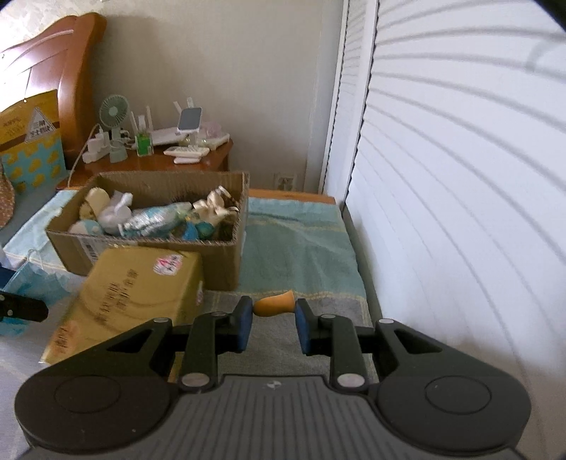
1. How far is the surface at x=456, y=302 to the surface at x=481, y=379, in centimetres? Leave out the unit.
11.6
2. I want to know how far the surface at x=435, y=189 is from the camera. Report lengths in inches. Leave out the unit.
6.9
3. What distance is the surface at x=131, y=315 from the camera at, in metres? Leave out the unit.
0.156
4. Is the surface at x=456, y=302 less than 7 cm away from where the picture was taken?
Nope
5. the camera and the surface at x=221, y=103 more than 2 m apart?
Nope
